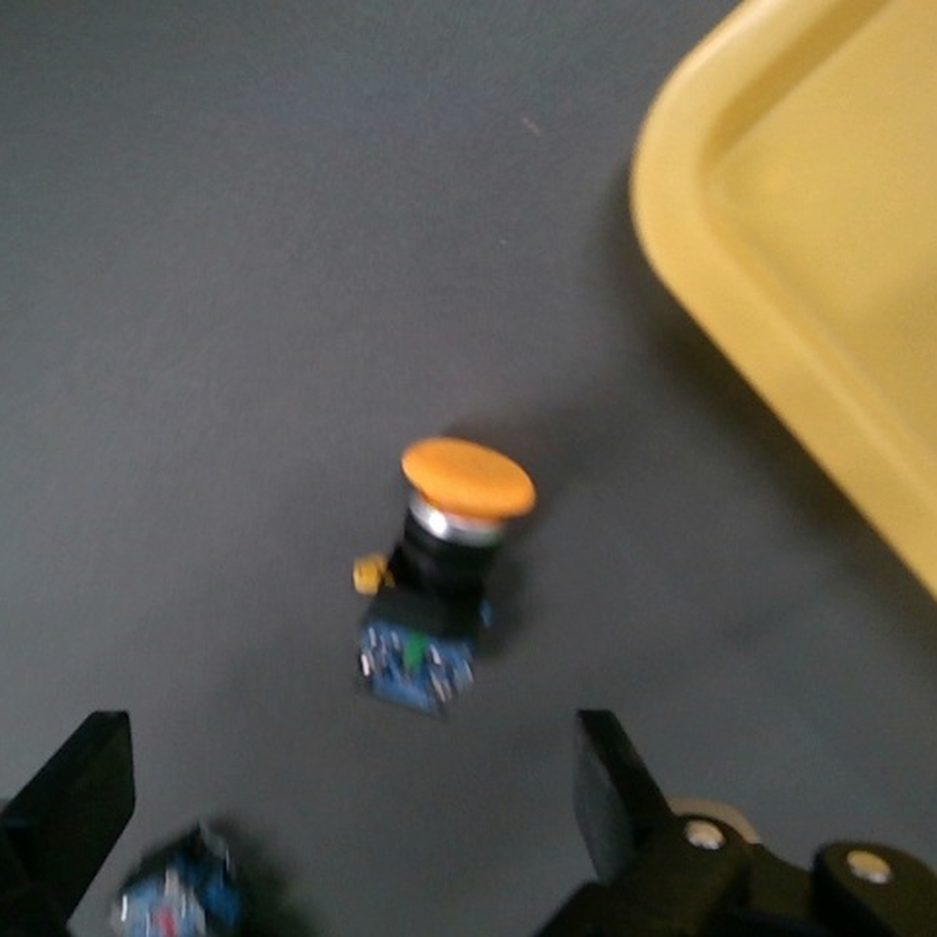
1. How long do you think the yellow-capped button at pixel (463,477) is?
3.9 centimetres
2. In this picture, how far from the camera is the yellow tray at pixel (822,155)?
19.7 centimetres
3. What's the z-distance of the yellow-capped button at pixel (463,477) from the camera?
21.7 centimetres
